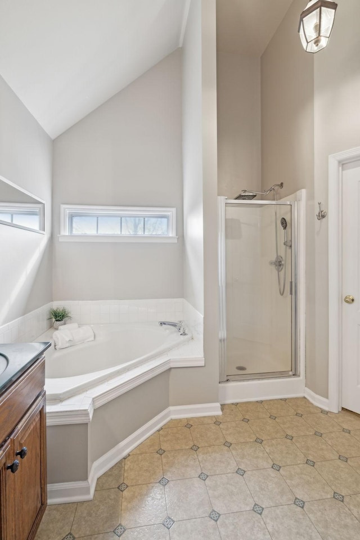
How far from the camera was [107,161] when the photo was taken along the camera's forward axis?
10.0 ft

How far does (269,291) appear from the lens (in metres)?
2.69

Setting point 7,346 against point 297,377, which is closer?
point 7,346

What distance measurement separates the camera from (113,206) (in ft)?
10.0

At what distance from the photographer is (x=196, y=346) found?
7.82 feet

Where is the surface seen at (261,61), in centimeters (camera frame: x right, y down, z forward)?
(103, -265, 342)

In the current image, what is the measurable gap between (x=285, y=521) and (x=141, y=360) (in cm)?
121

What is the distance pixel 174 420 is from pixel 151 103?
330 centimetres

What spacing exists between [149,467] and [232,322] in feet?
4.35

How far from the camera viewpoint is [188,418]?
2.18 m

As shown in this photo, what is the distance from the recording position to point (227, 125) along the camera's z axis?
11.1 feet

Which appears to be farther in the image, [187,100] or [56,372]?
[187,100]

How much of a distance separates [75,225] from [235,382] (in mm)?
2357

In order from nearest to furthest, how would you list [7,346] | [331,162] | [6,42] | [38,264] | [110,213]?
1. [7,346]
2. [6,42]
3. [331,162]
4. [38,264]
5. [110,213]

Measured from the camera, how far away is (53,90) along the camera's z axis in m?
2.21

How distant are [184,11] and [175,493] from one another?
157 inches

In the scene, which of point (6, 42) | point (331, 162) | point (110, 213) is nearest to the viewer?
point (6, 42)

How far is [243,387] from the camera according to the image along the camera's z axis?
7.92 feet

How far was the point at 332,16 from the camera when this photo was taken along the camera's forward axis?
4.37 ft

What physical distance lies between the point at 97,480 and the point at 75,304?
1826 mm

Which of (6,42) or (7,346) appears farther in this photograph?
(6,42)

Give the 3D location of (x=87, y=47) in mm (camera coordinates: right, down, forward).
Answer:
(-725, -1743, 2111)

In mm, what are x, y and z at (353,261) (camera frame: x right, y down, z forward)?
(1390, -70, 2158)
